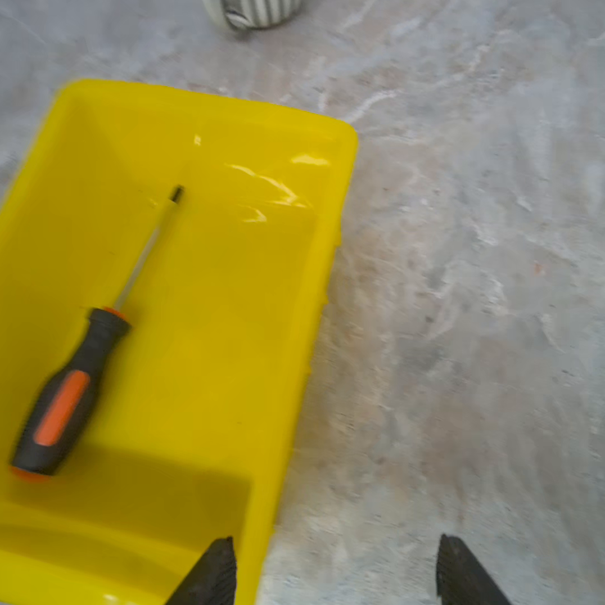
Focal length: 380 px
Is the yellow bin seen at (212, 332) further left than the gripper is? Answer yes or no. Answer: Yes
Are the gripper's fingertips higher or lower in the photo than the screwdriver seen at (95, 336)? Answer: Lower
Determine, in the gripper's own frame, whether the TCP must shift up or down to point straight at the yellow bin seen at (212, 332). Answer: Down
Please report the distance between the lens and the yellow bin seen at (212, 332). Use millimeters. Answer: About 260mm
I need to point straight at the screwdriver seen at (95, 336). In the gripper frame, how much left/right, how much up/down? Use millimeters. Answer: Left 155mm and down 21mm
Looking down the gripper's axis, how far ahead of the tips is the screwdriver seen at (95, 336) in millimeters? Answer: About 144mm
